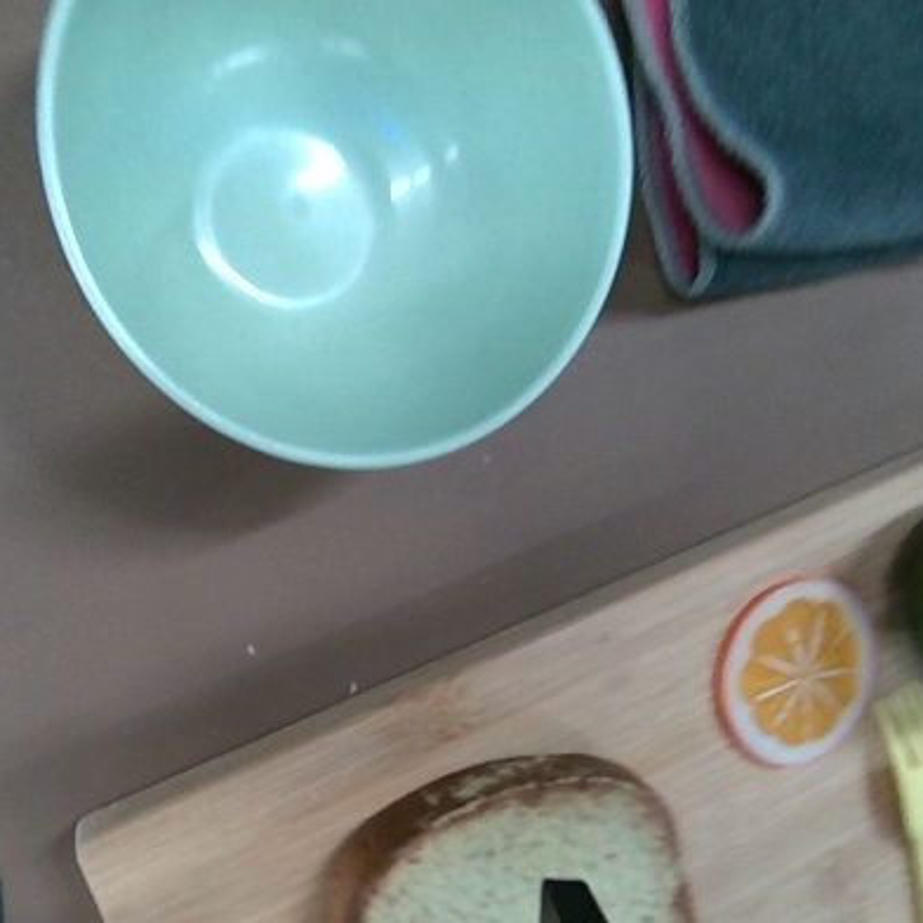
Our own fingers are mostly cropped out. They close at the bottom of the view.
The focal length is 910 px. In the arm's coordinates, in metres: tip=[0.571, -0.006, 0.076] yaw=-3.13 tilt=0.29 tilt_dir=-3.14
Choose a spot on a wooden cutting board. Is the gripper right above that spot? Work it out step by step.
Wooden cutting board: pixel (201, 870)
Going straight down, the gripper lands at: (213, 769)
Error right in the picture ≈ -0.004 m
Error up in the picture ≈ -0.026 m
Picture right, in the arm's axes = (cos(yaw), sin(yaw)) = (cos(-3.13), sin(-3.13)) = (-1.000, -0.012)
Picture up, in the arm's axes = (-sin(yaw), cos(yaw)) = (0.012, -1.000)
Move = error right · picture right + error up · picture up = -0.004 · (-1.000, -0.012) + (-0.026) · (0.012, -1.000) = (0.004, 0.026) m
New position = tip + move = (0.571, -0.006) + (0.004, 0.026) = (0.575, 0.020) m
Distance to move = √(0.004² + 0.026²) = 0.026 m
Lined up (within 0.02 m)? 0.026 ≥ 0.02, so no
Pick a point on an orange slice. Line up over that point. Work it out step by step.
Orange slice: pixel (797, 648)
Going straight down, the gripper lands at: (213, 769)
Error right in the picture ≈ 0.176 m
Error up in the picture ≈ 0.020 m
Picture right, in the arm's axes = (cos(yaw), sin(yaw)) = (cos(-3.13), sin(-3.13)) = (-1.000, -0.012)
Picture up, in the arm's axes = (-sin(yaw), cos(yaw)) = (0.012, -1.000)
Move = error right · picture right + error up · picture up = 0.176 · (-1.000, -0.012) + 0.020 · (0.012, -1.000) = (-0.176, -0.022) m
New position = tip + move = (0.571, -0.006) + (-0.176, -0.022) = (0.395, -0.028) m
Distance to move = √((-0.176)² + (-0.022)²) = 0.177 m
Lined up already (within 0.02 m)? 0.177 ≥ 0.02, so no
